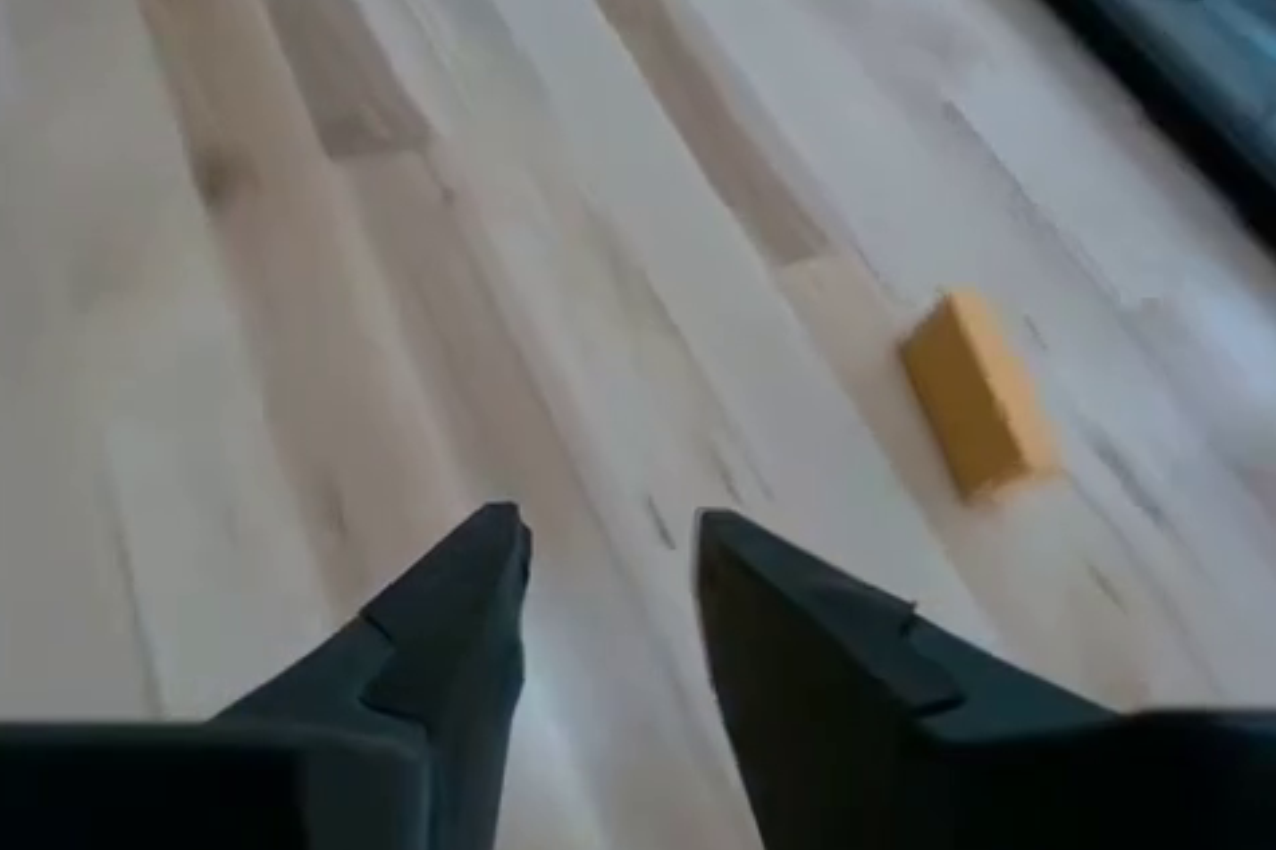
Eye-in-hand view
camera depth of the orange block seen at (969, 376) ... 272 mm.
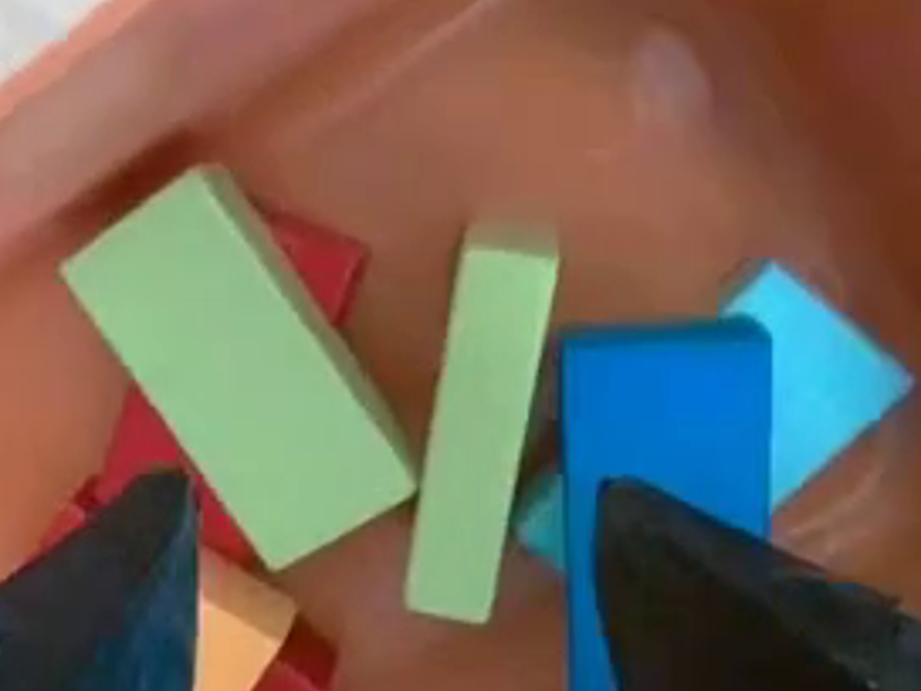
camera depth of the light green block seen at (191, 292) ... 173 mm.
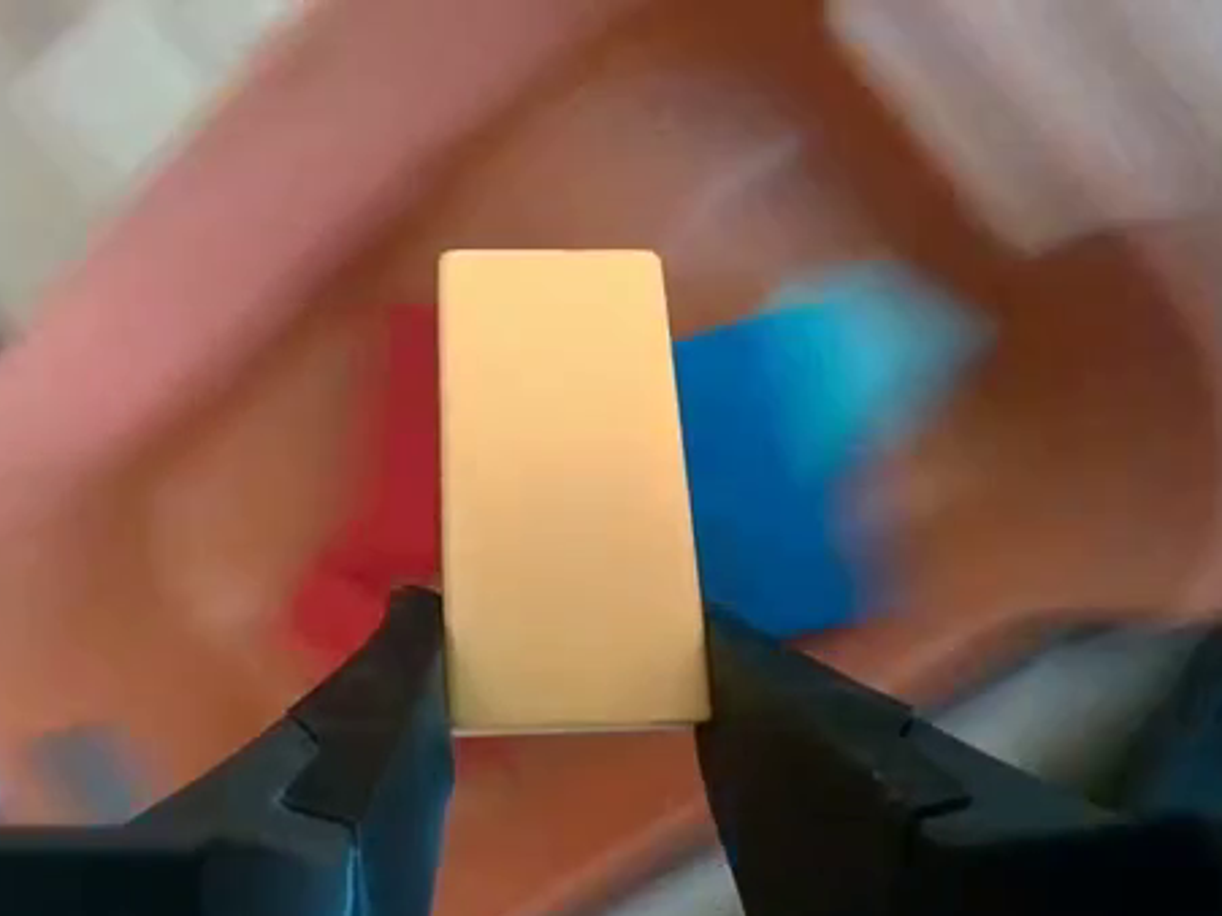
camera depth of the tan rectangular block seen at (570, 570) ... 99 mm.
